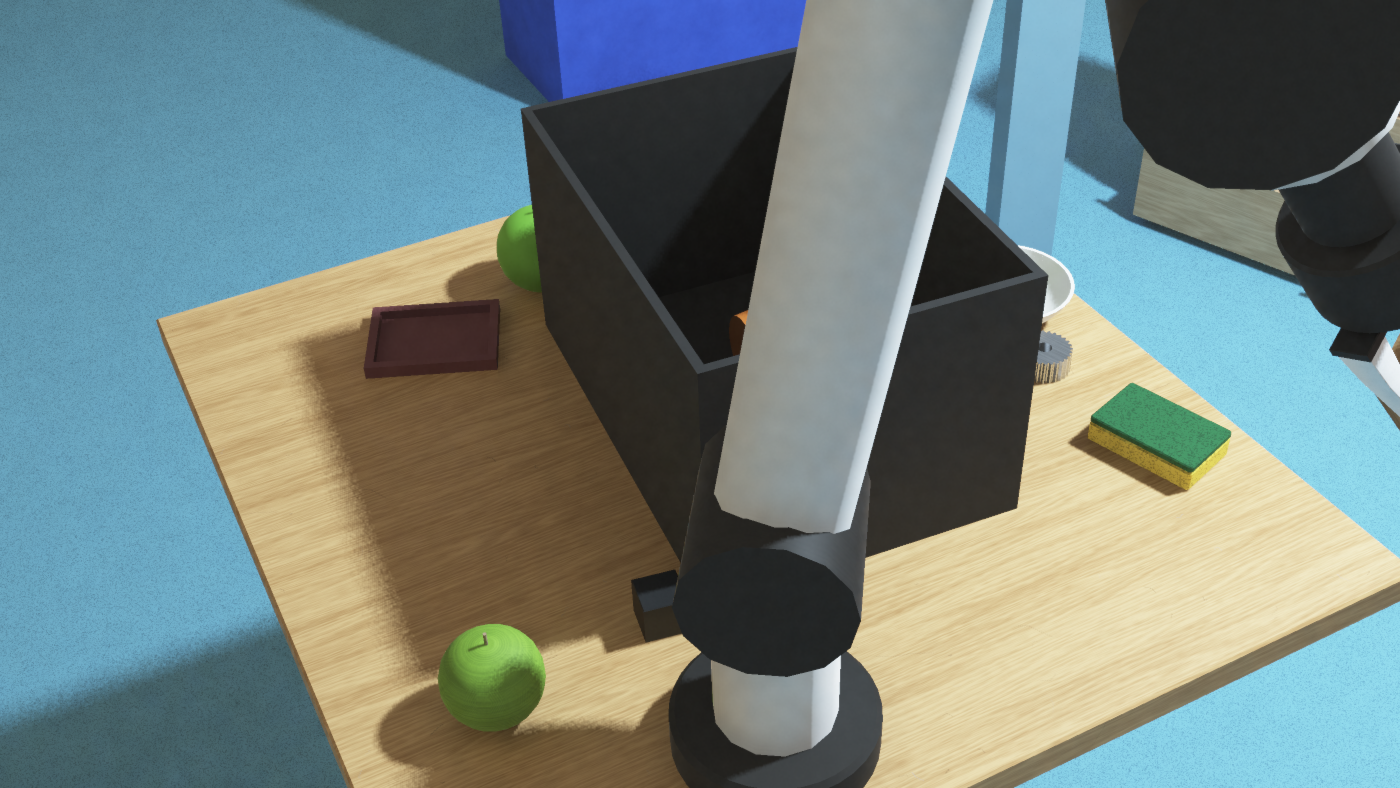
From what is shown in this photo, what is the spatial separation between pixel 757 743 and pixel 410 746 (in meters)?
0.240

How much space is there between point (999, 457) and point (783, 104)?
0.389 meters

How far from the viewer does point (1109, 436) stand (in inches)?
49.35

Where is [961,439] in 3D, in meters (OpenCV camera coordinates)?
(0.190, 0.033, 1.141)

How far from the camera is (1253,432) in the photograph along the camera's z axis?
7.972 ft

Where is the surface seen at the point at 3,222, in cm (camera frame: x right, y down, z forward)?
(-133.5, -32.9, 300.8)

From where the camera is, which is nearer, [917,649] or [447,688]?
[447,688]

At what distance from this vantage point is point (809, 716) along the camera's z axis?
3.215ft

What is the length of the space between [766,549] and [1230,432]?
1.782 feet

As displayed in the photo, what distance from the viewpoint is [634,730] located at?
3.478 feet

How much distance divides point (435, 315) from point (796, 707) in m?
0.608

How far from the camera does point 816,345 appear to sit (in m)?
0.784

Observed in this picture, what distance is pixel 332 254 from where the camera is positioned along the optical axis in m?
2.889

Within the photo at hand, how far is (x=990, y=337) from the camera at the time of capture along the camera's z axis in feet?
3.574

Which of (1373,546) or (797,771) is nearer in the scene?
(797,771)

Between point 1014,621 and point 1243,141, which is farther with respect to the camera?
point 1014,621

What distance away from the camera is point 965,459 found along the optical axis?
1.156m
